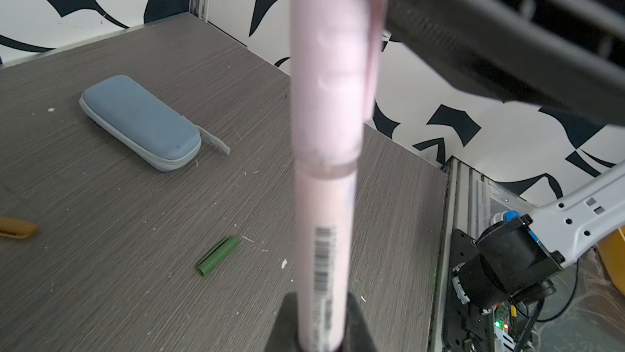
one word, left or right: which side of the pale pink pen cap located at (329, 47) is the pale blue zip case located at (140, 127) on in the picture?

left

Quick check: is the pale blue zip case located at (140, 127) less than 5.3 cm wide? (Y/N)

N

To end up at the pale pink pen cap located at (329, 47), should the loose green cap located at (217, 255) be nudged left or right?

right

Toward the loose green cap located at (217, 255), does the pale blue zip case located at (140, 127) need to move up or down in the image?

down

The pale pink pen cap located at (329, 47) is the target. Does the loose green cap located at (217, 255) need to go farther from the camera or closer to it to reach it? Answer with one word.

closer

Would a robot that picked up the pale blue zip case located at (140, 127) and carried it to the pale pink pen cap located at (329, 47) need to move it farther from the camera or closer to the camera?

closer

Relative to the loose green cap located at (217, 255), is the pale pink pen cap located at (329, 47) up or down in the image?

up

